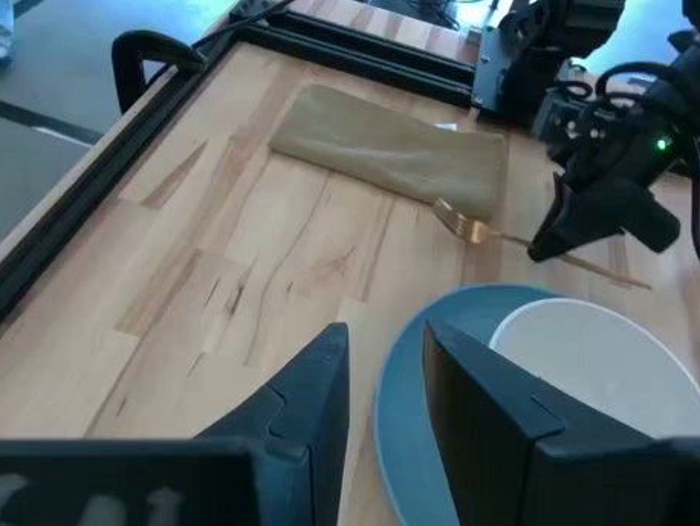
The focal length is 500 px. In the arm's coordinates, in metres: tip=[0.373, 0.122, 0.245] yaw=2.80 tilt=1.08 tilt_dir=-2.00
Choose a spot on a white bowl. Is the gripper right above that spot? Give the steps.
White bowl: pixel (580, 344)
Spot straight below the gripper: below the picture
Gap right in the picture ≈ 0.191 m
Gap up in the picture ≈ 0.126 m
Picture right, in the arm's axes = (cos(yaw), sin(yaw)) = (cos(2.80), sin(2.80)) = (-0.942, 0.335)
Picture up, in the arm's axes = (-sin(yaw), cos(yaw)) = (-0.335, -0.942)
Move = gap right · picture right + gap up · picture up = 0.191 · (-0.942, 0.335) + 0.126 · (-0.335, -0.942) = (-0.222, -0.055) m
Target = tip + move = (0.373, 0.122) + (-0.222, -0.055) = (0.151, 0.067) m
Distance to move = √((-0.222)² + (-0.055)²) = 0.229 m
Lined up (within 0.02 m)? 0.229 ≥ 0.02, so no
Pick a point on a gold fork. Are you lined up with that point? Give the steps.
Gold fork: pixel (471, 230)
Spot straight below the gripper: below the picture
Gap right in the picture ≈ 0.159 m
Gap up in the picture ≈ 0.286 m
Picture right, in the arm's axes = (cos(yaw), sin(yaw)) = (cos(2.80), sin(2.80)) = (-0.942, 0.335)
Picture up, in the arm's axes = (-sin(yaw), cos(yaw)) = (-0.335, -0.942)
Move = gap right · picture right + gap up · picture up = 0.159 · (-0.942, 0.335) + 0.286 · (-0.335, -0.942) = (-0.246, -0.216) m
Target = tip + move = (0.373, 0.122) + (-0.246, -0.216) = (0.127, -0.094) m
Distance to move = √((-0.246)² + (-0.216)²) = 0.327 m
Lined up (within 0.02 m)? 0.327 ≥ 0.02, so no
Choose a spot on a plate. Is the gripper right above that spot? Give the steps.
Plate: pixel (474, 309)
Spot straight below the gripper: below the picture
Gap right in the picture ≈ 0.135 m
Gap up in the picture ≈ 0.175 m
Picture right, in the arm's axes = (cos(yaw), sin(yaw)) = (cos(2.80), sin(2.80)) = (-0.942, 0.335)
Picture up, in the arm's axes = (-sin(yaw), cos(yaw)) = (-0.335, -0.942)
Move = gap right · picture right + gap up · picture up = 0.135 · (-0.942, 0.335) + 0.175 · (-0.335, -0.942) = (-0.186, -0.120) m
Target = tip + move = (0.373, 0.122) + (-0.186, -0.120) = (0.187, 0.002) m
Distance to move = √((-0.186)² + (-0.120)²) = 0.221 m
Lined up (within 0.02 m)? 0.221 ≥ 0.02, so no
